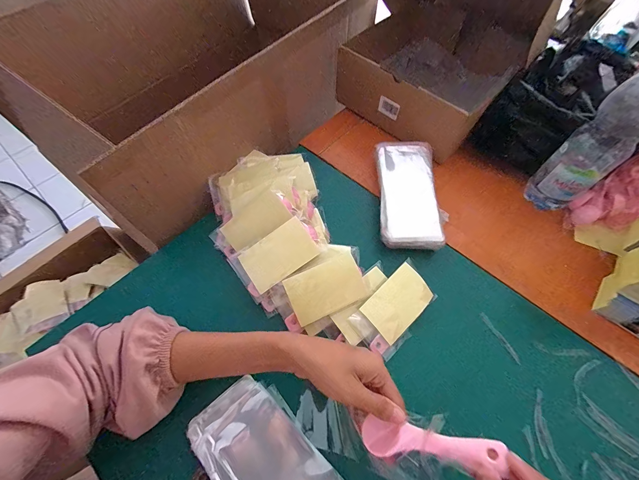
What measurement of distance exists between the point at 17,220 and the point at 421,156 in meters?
1.741

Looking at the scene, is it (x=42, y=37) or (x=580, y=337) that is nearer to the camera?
(x=580, y=337)

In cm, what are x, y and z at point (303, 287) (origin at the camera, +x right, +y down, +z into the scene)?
(-2.0, 5.9, 34.2)

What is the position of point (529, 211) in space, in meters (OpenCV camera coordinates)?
(0.338, -0.046, 0.449)

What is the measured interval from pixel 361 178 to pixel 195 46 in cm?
59.6

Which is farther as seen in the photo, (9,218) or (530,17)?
(9,218)

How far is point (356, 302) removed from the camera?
0.349 m

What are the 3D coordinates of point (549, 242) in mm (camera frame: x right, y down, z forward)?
(353, 4, 428)

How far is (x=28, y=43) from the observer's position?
537mm

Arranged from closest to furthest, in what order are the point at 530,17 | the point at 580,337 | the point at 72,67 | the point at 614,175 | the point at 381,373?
the point at 381,373 < the point at 580,337 < the point at 614,175 < the point at 530,17 < the point at 72,67

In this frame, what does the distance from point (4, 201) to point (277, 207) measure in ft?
5.435

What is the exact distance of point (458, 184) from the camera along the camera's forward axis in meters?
0.477

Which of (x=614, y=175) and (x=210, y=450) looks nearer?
(x=210, y=450)

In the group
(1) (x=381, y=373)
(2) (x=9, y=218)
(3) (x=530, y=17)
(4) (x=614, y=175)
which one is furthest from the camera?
(2) (x=9, y=218)

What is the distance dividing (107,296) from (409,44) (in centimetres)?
70.4

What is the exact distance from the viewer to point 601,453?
30.4 cm

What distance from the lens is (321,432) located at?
303mm

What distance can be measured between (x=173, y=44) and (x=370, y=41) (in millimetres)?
465

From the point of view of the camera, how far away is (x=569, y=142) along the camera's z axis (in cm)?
37.6

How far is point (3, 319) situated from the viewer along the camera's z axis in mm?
632

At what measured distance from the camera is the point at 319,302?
34.4 cm

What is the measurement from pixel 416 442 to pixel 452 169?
41.5 cm

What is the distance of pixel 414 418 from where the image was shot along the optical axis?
251 mm
